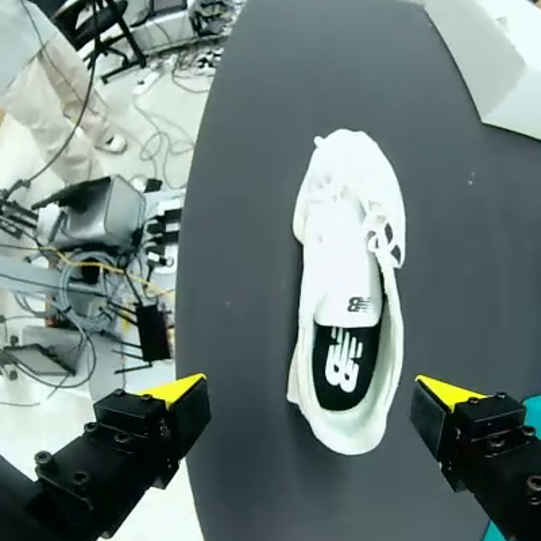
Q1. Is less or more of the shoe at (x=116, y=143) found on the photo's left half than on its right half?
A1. more

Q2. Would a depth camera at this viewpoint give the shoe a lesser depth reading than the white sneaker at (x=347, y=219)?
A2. no

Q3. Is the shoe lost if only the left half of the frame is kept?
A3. no

